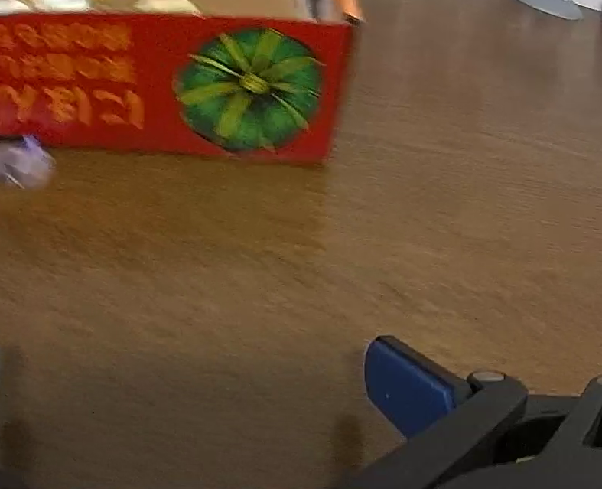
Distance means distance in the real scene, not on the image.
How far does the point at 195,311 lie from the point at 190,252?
28 mm

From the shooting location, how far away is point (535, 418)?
8.6cm

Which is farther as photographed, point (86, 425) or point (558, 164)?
point (558, 164)

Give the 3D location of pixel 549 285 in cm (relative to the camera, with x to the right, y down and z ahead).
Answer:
(10.5, 1.8, 22.2)

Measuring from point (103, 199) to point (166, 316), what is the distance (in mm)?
67

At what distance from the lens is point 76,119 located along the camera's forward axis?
23.0 centimetres

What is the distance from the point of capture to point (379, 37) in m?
0.379

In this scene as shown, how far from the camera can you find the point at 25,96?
21.9cm

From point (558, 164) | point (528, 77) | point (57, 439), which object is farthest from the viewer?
point (528, 77)

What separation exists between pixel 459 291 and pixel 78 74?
0.175m

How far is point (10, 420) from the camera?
148mm

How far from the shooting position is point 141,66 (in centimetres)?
21.3

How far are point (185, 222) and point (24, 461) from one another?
0.366 ft

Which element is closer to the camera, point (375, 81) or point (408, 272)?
point (408, 272)

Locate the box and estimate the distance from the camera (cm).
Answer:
(43,98), 22.0 cm

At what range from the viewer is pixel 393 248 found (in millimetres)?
225

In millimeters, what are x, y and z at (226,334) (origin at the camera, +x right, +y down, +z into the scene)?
(-24, 29, 185)

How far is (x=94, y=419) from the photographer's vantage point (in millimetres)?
154
